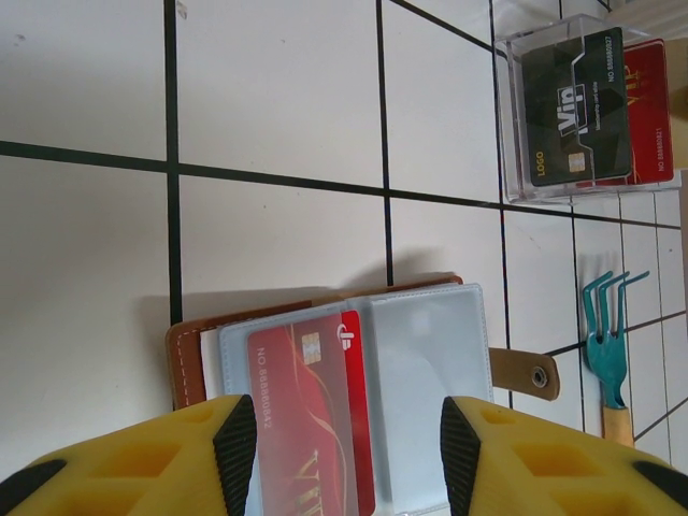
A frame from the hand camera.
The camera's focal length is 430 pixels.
Would lining up on the open brown card holder at (188, 349) mean heading right?
No.
How far do I shift left or right to line up with the red card at (305, 419) (cm)?
Should be 1.5 centimeters to the left.
What is the distance between the camera and the open brown card holder at (188, 349) (cm)?
About 13.5 centimeters.
In the hand cam, gripper up or down to aim squarely at the red card at (305, 419)?
Go down.
